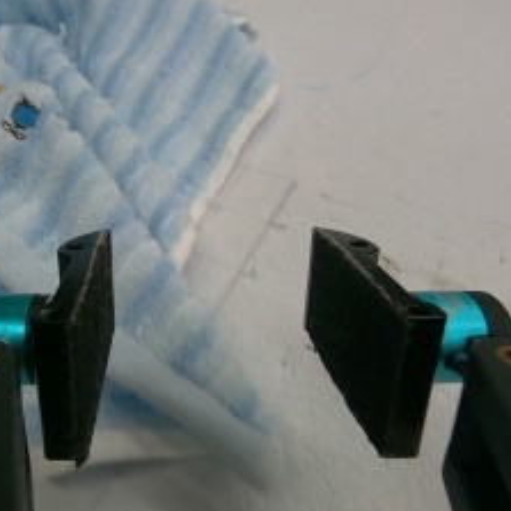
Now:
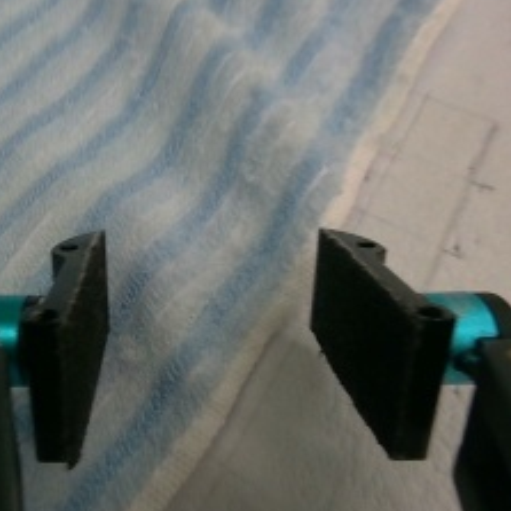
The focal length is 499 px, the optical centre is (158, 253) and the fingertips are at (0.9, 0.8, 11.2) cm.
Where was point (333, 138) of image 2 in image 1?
[178, 198]
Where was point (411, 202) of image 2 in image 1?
[222, 241]
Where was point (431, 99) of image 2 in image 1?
[250, 168]
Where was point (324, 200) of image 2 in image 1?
[170, 242]
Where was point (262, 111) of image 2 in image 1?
[130, 176]
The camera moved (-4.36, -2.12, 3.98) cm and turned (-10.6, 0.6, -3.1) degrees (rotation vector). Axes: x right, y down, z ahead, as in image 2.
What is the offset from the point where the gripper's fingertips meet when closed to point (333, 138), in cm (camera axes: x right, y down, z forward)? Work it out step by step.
In image 1: (178, 198)
Lens distortion: small
Without the rotation = (178, 198) rotated by (10.6, -0.6, 3.1) degrees = (179, 103)
Shift in x = 179 - 333 = -154 px
Pixels from centre = 179 - 158 = 21 px
Depth = (focal length * move right - pixels from centre * move ahead) / shift = (499 * (-4.36) - 21 * 3.98) / (-154) = (-2175.64 - 83.58) / (-154) = -2259.22 / (-154) = 14.7 cm
Right of the camera = (x - centre x) * depth / focal length = (333 - 158) * 14.7 / 499 = 5.2 cm
Down from the camera = (y - centre y) * depth / focal length = (138 - 253) * 14.7 / 499 = -3.4 cm
Offset = (right, down, depth) - fingertips = (5.2, -3.4, 14.7) - (0.9, 0.8, 11.2) = (4.3, -4.2, 3.5) cm
Between the fingers? no
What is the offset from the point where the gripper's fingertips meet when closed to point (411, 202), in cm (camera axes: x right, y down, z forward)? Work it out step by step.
In image 1: (222, 241)
Lens distortion: small
Without the rotation = (222, 241) rotated by (10.6, -0.6, 3.1) degrees = (221, 151)
Shift in x = 221 - 411 = -190 px
Pixels from centre = 221 - 158 = 63 px
Depth = (focal length * move right - pixels from centre * move ahead) / shift = (499 * (-4.36) - 63 * 3.98) / (-190) = (-2175.64 - 250.74) / (-190) = -2426.38 / (-190) = 12.8 cm
Right of the camera = (x - centre x) * depth / focal length = (411 - 158) * 12.8 / 499 = 6.5 cm
Down from the camera = (y - centre y) * depth / focal length = (202 - 253) * 12.8 / 499 = -1.3 cm
Offset = (right, down, depth) - fingertips = (6.5, -1.3, 12.8) - (0.9, 0.8, 11.2) = (5.6, -2.1, 1.6) cm
Between the fingers? no
